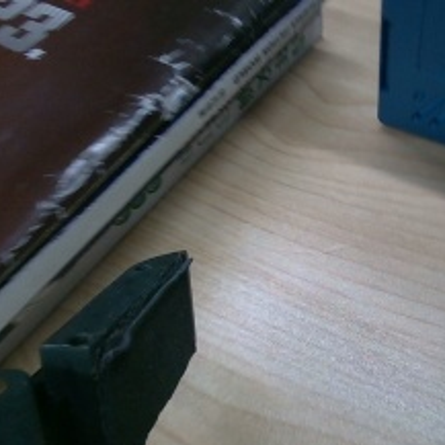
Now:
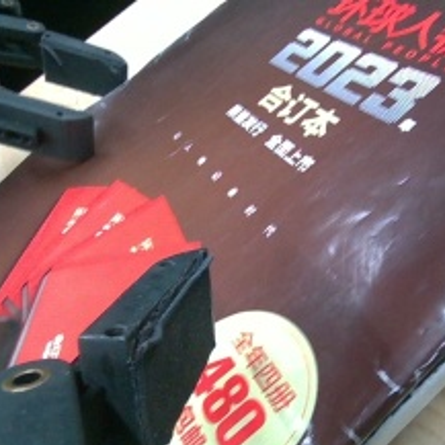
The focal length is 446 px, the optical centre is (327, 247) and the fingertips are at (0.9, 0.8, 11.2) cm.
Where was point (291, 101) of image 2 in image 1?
out of view
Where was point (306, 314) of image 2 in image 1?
out of view
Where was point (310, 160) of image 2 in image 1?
out of view
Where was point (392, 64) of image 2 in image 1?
[29, 0]
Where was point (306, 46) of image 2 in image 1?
out of view
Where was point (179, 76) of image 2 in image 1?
out of view
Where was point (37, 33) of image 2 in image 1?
out of view
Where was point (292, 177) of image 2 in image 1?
out of view
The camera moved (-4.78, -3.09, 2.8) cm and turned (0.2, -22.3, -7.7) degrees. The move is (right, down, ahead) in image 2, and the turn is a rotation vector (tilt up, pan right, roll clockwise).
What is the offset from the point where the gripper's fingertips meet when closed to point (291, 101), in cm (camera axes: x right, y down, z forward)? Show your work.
Same point in image 1: out of view, so can't triangulate
Depth by eye: about 16.2 cm
Right of the camera = (x - centre x) * depth / focal length = (291 - 327) * 16.2 / 446 = -1.3 cm
Down from the camera = (y - centre y) * depth / focal length = (101 - 247) * 16.2 / 446 = -5.3 cm
Offset = (right, down, depth) - fingertips = (-1.3, -5.3, 16.2) - (0.9, 0.8, 11.2) = (-2.2, -6.1, 5.0) cm
Would closing now pinch that exact spot? no
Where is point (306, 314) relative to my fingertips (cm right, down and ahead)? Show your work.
Same point in image 1: out of view, so can't triangulate
Depth by eye: about 11.0 cm
Right of the camera = (x - centre x) * depth / focal length = (306 - 327) * 11.0 / 446 = -0.5 cm
Down from the camera = (y - centre y) * depth / focal length = (314 - 247) * 11.0 / 446 = 1.7 cm
Offset = (right, down, depth) - fingertips = (-0.5, 1.7, 11.0) - (0.9, 0.8, 11.2) = (-1.4, 0.9, -0.2) cm
Would closing now pinch that exact spot? yes
